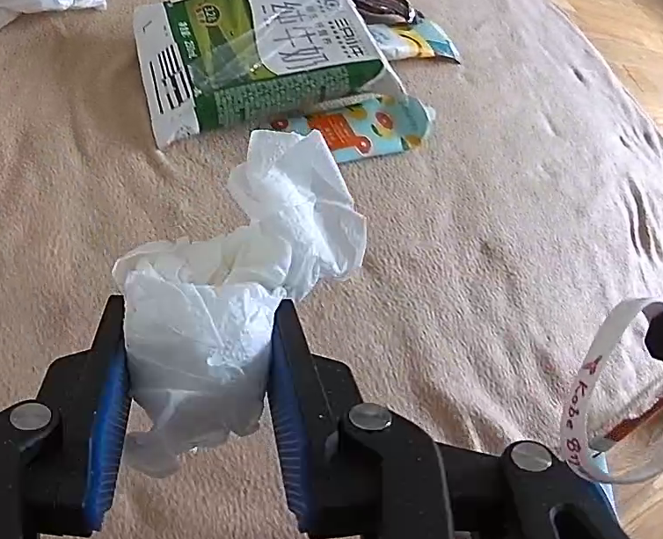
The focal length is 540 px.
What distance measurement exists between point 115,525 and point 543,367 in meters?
0.217

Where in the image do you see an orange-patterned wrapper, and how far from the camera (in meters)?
(363, 126), 0.295 meters

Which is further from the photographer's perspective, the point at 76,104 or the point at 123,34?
the point at 123,34

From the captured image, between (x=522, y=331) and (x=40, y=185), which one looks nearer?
(x=40, y=185)

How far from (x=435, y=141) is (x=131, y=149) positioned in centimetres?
18.2

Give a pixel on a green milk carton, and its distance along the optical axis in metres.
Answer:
[265,51], 0.266 metres

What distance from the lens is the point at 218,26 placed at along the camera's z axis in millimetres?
264

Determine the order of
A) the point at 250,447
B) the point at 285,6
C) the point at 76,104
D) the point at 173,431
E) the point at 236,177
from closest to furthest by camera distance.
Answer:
1. the point at 173,431
2. the point at 236,177
3. the point at 250,447
4. the point at 76,104
5. the point at 285,6

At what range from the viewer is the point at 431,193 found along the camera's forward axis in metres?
0.300

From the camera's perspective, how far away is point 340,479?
75 millimetres

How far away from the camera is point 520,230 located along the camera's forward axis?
31.3cm

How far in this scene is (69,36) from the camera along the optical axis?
0.266 metres

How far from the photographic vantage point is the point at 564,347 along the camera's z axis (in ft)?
0.934

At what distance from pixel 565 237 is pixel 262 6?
0.769 feet

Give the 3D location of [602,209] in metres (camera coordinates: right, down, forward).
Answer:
(0.199, -0.034, 0.357)

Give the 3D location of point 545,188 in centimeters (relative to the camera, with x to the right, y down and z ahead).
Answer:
(14.6, -4.8, 34.3)

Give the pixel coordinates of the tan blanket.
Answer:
[39, 167]

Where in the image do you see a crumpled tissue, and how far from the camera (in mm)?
(238, 288), 105 mm

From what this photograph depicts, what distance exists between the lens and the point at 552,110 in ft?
1.336

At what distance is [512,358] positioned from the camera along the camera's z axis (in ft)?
0.886

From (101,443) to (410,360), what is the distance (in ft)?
0.614
